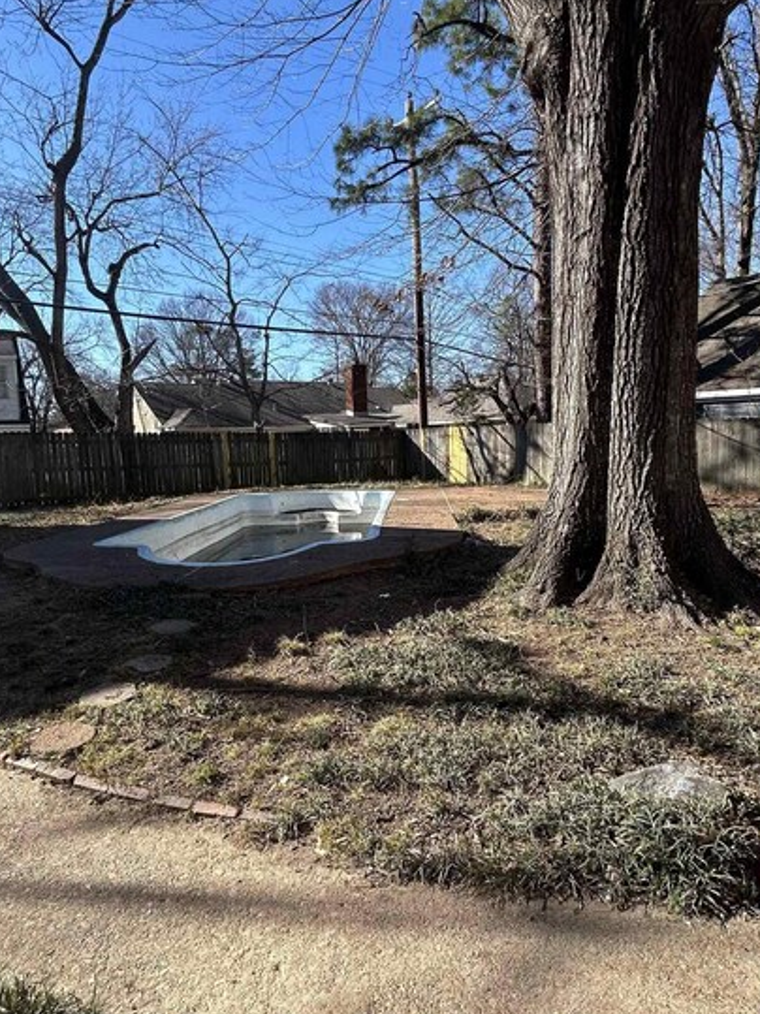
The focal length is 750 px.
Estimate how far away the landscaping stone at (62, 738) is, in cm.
343.4
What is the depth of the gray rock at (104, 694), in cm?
388.3
